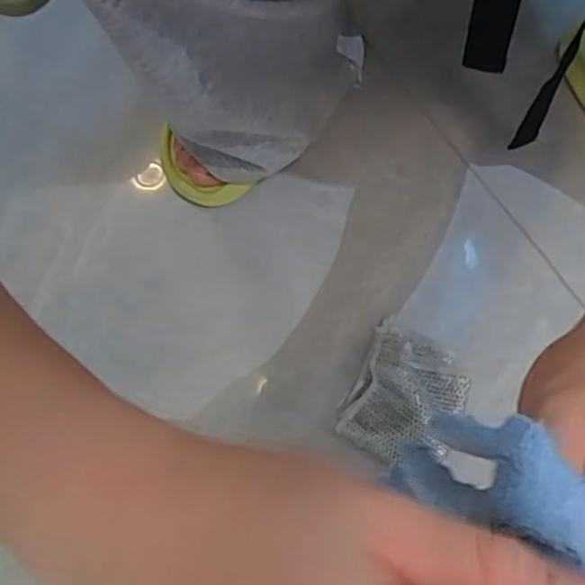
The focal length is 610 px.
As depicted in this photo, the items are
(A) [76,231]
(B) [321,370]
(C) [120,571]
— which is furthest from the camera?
(A) [76,231]

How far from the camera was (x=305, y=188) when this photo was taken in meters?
0.547

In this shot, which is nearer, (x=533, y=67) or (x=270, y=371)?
(x=270, y=371)

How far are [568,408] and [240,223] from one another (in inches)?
15.16

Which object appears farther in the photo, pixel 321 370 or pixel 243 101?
pixel 321 370

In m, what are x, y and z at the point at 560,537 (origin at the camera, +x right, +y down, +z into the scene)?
(0.068, 0.062, 0.154)

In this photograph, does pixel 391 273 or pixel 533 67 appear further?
pixel 533 67

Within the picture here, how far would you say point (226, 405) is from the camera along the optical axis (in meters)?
0.487

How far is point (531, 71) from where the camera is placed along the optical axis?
1.952 feet

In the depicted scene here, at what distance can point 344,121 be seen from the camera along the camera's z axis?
571 mm

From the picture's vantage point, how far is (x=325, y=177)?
55.2cm

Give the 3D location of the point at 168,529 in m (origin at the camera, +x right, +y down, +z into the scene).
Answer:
(-0.029, 0.055, 0.142)

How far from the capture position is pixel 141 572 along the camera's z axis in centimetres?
14.4

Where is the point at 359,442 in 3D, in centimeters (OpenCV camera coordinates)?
(4.9, 11.0, 44.9)

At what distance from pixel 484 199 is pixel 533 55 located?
0.548 feet

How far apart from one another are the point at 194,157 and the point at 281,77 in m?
0.110

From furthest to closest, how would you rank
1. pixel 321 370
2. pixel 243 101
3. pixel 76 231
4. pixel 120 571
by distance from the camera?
pixel 76 231 → pixel 321 370 → pixel 243 101 → pixel 120 571

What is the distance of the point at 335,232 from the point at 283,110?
0.115 meters

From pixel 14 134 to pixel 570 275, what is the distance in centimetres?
54.7

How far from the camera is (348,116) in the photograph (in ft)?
1.881

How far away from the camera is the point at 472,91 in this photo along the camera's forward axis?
59.3 centimetres

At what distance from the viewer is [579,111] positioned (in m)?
0.555

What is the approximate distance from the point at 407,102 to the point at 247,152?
17.4 centimetres
